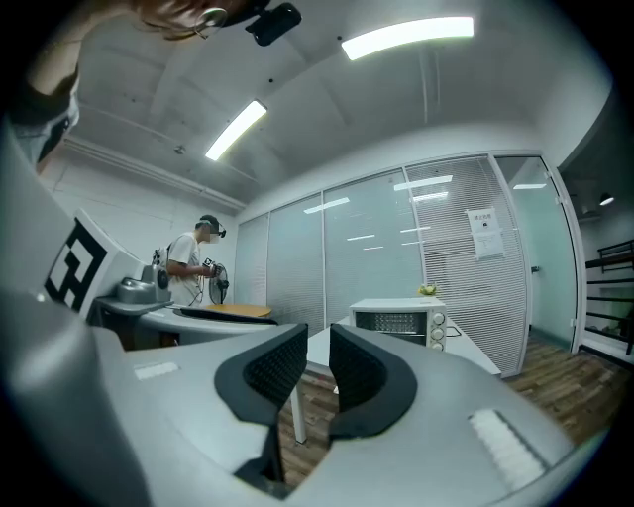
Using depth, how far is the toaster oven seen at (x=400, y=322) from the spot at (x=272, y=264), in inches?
78.6 in
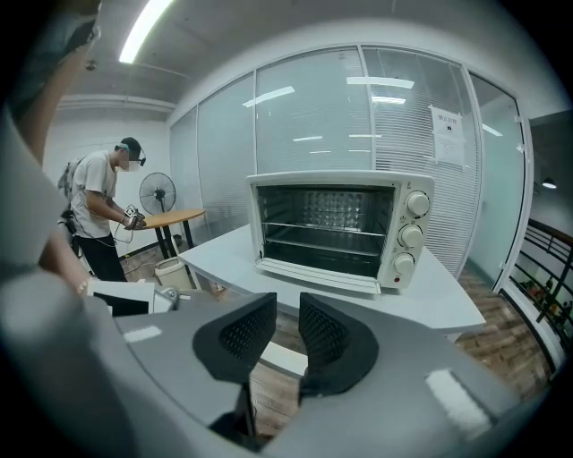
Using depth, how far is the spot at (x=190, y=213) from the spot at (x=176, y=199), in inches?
53.2 in
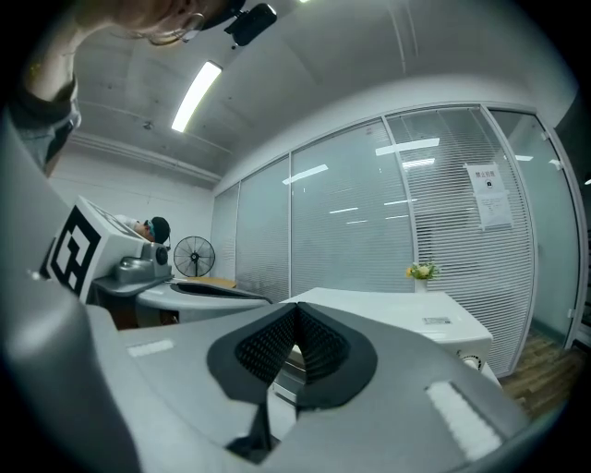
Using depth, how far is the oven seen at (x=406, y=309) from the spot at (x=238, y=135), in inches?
135.0 in
